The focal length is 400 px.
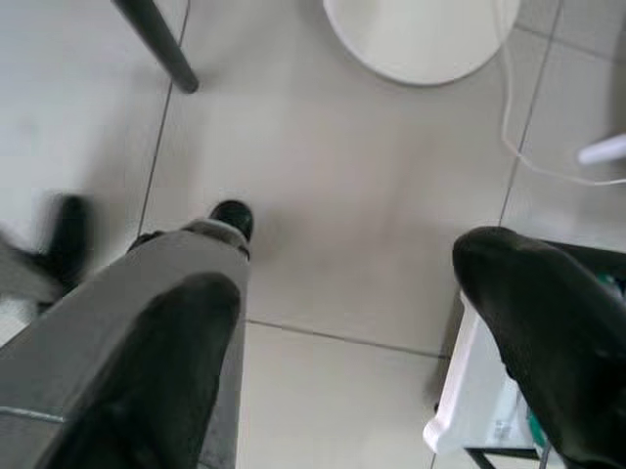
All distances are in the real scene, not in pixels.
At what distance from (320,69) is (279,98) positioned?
7.4 cm

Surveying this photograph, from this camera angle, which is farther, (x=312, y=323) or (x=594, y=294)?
(x=312, y=323)

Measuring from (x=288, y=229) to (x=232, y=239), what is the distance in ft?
0.889

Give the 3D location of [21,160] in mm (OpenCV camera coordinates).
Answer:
(-397, -94, 537)

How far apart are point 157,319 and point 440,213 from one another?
0.596 m

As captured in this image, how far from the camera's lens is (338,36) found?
22.49 inches

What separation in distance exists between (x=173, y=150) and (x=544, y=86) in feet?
1.880

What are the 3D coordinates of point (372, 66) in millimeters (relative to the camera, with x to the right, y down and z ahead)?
(83, -231, 560)

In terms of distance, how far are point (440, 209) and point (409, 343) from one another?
21.9cm

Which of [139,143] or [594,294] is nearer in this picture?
[594,294]

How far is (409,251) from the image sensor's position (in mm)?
625

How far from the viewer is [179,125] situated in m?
0.560

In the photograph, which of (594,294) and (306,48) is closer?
(594,294)

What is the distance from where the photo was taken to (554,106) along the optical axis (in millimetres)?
623

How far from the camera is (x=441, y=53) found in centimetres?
56.3

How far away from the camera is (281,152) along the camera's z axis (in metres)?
0.581

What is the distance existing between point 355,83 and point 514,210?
0.319m

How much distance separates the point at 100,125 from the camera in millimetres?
550

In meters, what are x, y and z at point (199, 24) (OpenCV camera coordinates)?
(-0.156, -0.281, 0.540)

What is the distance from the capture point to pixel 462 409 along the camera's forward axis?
1.857 ft

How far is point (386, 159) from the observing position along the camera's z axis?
1.975 feet
